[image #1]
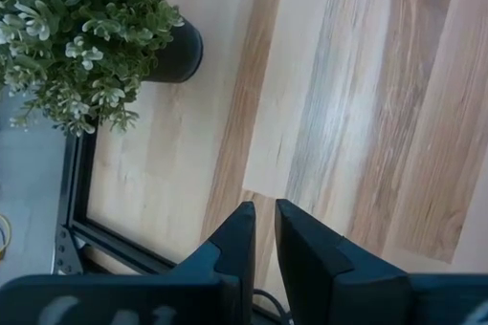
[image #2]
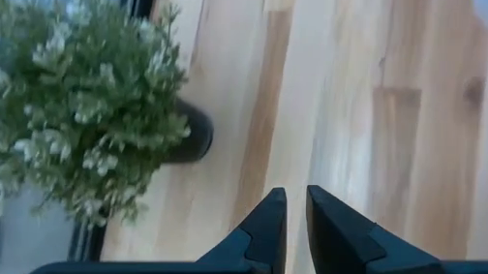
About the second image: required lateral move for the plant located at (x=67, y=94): Left
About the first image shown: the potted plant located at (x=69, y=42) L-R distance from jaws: Left by 10.1 cm
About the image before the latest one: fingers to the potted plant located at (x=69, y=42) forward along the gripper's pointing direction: 8.4 cm
